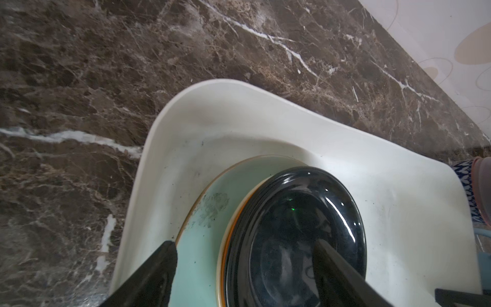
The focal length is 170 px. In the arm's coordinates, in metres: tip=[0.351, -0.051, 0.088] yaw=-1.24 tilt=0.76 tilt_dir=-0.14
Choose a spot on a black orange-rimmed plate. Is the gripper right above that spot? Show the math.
Black orange-rimmed plate: pixel (292, 226)
Going straight down, the gripper lands at: (225, 238)
Offset right in the image ~ 0.066 m
Offset up in the image ~ 0.001 m
Image right, in the arm's axes = (cos(yaw), sin(yaw)) = (cos(-1.24), sin(-1.24)) = (0.325, -0.946)
Image up, in the arm's axes = (-sin(yaw), cos(yaw)) = (0.946, 0.325)
Move = offset right * image right + offset up * image up = 0.066 * (0.325, -0.946) + 0.001 * (0.946, 0.325) = (0.022, -0.062) m
New position = tip + move = (0.351, -0.051) + (0.022, -0.062) = (0.373, -0.113) m
Length of the move = sqrt(0.022**2 + (-0.062)**2) = 0.066 m
Lined up (within 0.02 m)? 0.066 >= 0.02, so no
